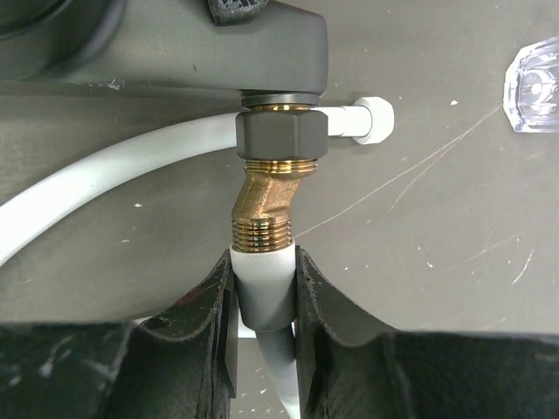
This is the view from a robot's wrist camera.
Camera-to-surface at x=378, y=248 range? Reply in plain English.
The distance between the lens and the surface at x=378, y=248 is 21.6 centimetres.
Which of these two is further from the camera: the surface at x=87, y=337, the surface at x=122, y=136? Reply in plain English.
Comparing the surface at x=87, y=337 with the surface at x=122, y=136, the object at greater depth is the surface at x=122, y=136.
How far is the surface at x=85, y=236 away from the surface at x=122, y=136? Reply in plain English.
The surface at x=85, y=236 and the surface at x=122, y=136 are 4.3 centimetres apart.
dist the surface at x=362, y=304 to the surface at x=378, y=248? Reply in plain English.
The Euclidean distance from the surface at x=362, y=304 to the surface at x=378, y=248 measures 3.7 centimetres.
